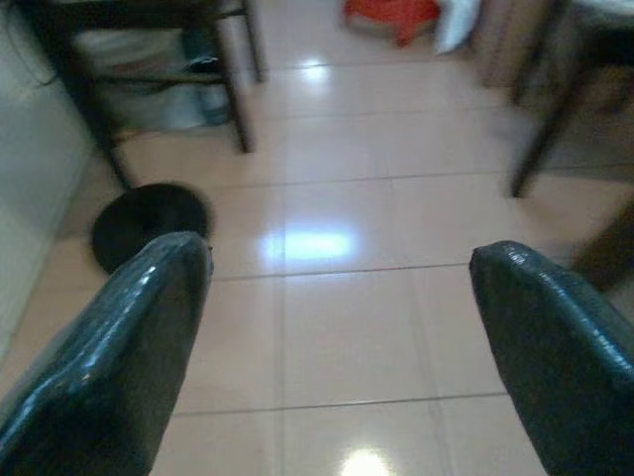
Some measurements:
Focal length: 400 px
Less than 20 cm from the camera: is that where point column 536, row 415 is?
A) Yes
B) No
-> A) Yes
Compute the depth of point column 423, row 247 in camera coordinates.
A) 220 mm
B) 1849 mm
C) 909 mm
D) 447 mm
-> C) 909 mm
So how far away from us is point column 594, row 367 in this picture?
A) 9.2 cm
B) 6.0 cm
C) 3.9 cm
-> B) 6.0 cm
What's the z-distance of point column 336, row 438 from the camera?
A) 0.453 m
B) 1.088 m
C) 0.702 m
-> C) 0.702 m
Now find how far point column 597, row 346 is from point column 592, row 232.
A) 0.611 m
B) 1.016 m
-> B) 1.016 m
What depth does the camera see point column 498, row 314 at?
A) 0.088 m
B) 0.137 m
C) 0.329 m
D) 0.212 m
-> A) 0.088 m
